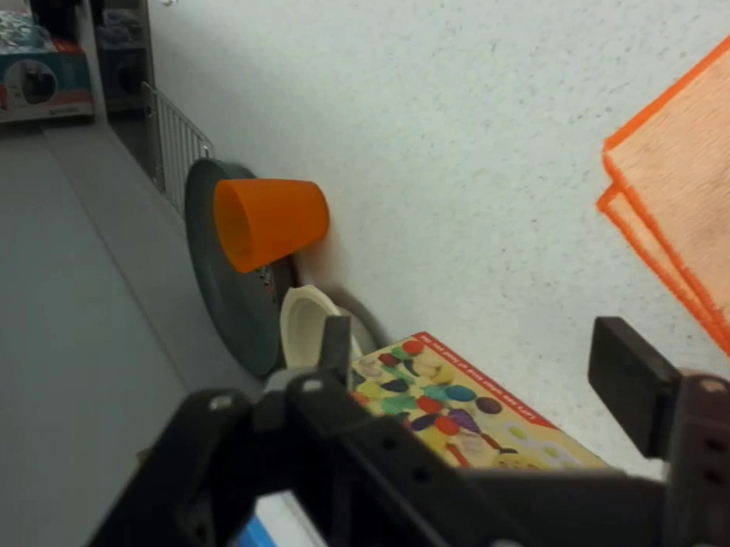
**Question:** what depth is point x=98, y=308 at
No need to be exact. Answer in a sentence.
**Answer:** I'd say 80 cm.

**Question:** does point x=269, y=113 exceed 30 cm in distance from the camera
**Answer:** Yep.

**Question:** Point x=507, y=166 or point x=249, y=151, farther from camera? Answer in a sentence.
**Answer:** I'd go with point x=249, y=151.

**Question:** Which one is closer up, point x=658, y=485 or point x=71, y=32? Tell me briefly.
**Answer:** Looks like point x=658, y=485.

